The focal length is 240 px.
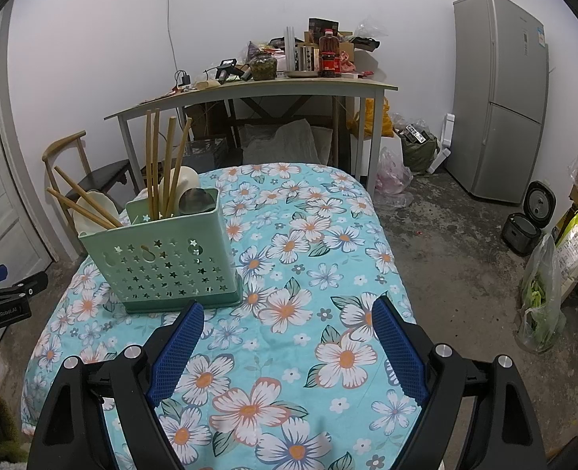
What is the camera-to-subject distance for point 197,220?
0.227 metres

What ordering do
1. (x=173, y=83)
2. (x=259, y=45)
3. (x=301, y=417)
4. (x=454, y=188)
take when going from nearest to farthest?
(x=301, y=417), (x=259, y=45), (x=454, y=188), (x=173, y=83)

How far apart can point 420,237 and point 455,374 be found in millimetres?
1282

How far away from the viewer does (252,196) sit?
517 mm

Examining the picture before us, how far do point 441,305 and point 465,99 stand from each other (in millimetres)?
1641

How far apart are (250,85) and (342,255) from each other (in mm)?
665

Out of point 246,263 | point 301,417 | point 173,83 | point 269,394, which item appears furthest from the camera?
point 173,83

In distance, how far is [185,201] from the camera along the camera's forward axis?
0.748ft

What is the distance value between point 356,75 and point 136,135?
5.370 ft

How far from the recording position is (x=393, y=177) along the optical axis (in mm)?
1382

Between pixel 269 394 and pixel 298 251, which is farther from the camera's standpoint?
pixel 298 251

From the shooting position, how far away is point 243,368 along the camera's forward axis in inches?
9.18

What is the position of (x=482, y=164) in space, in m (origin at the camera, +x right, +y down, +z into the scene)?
(1.376, -0.503, 1.283)

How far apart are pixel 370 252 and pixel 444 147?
188.3 cm

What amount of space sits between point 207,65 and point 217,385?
2383mm

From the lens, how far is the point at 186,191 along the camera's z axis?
232 mm

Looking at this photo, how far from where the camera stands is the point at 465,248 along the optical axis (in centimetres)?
106.7

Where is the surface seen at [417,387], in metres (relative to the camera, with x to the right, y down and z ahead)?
(0.042, 0.049, 0.060)

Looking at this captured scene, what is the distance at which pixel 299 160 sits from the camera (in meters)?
1.392

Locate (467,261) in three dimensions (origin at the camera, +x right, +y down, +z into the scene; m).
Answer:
(0.907, 0.132, 0.993)

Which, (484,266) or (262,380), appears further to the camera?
(484,266)

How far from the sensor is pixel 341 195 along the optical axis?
0.502m

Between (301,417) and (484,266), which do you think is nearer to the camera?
(301,417)
